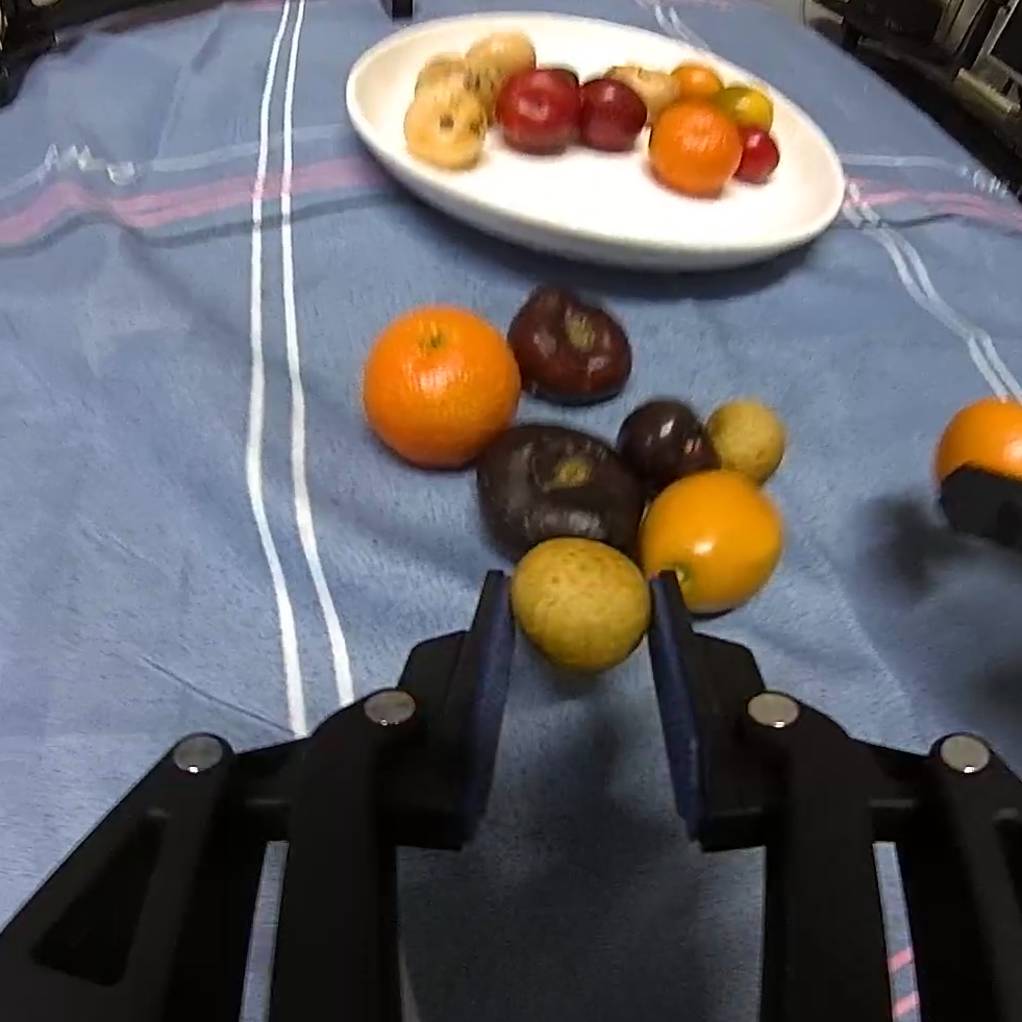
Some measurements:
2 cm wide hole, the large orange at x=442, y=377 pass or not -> no
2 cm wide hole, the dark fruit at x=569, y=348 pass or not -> no
